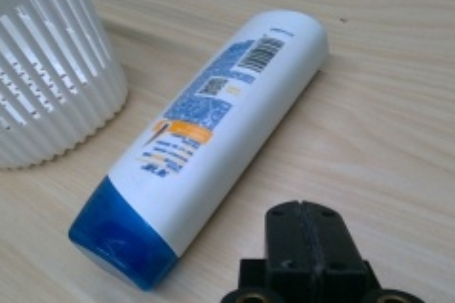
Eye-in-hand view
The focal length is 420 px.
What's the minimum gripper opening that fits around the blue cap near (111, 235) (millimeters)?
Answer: 26 millimeters
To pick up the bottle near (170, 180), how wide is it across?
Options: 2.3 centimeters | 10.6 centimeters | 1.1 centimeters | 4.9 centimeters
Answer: 4.9 centimeters
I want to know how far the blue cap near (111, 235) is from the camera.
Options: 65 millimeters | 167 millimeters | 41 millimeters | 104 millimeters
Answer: 167 millimeters
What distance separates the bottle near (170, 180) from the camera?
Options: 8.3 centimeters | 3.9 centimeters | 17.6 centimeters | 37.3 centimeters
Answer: 17.6 centimeters
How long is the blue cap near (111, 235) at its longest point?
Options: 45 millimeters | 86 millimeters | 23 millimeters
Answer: 45 millimeters
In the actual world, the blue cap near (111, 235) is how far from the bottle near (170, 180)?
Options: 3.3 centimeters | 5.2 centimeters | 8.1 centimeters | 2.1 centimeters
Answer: 3.3 centimeters
